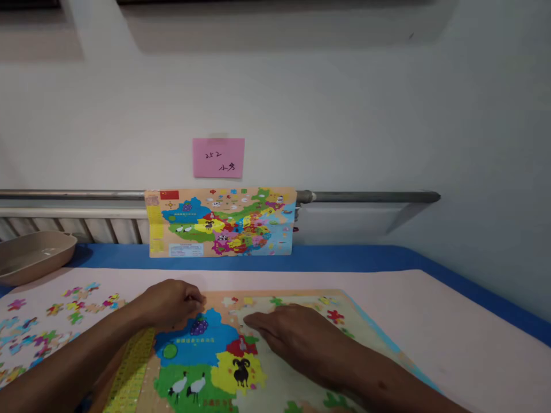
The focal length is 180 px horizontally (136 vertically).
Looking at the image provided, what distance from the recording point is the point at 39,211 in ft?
1.131

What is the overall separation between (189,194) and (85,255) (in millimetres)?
422

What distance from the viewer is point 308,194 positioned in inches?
22.59

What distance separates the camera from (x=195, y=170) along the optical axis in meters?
0.491

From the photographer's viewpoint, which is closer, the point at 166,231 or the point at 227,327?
the point at 227,327

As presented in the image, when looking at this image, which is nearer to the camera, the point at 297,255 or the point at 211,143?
the point at 211,143

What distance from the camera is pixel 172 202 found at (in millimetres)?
447

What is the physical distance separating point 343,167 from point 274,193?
159.3cm

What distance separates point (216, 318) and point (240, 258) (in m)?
0.230

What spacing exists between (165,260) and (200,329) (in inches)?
10.28

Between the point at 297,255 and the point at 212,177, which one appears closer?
the point at 212,177

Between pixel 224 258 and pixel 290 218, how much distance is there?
0.248m

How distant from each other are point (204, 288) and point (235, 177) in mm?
406

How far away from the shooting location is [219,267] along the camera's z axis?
1.661ft

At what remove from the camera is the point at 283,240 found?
1.913 ft

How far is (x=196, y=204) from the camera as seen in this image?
1.550 feet

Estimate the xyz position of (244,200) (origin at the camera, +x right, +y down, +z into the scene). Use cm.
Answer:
(-8.4, -2.2, 51.5)

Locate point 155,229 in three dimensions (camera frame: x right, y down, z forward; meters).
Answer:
(-0.339, 0.090, 0.451)

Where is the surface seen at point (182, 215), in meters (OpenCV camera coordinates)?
(-0.256, 0.036, 0.467)

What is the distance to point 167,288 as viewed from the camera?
10.09 inches

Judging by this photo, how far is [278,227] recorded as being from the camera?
1.859 ft
